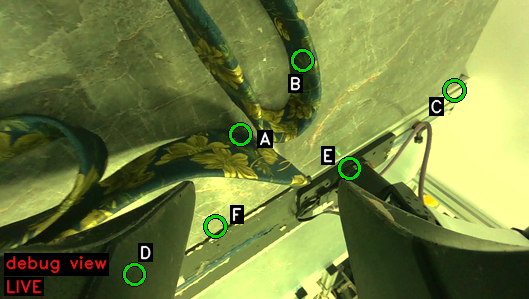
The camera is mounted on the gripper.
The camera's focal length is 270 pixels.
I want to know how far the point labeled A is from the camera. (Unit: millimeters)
Roughly 242 millimetres
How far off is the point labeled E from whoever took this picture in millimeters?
Roughly 407 millimetres
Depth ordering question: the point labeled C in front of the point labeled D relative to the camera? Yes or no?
No
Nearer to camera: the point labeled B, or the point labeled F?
The point labeled B
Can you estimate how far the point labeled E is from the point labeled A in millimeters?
Roughly 224 millimetres
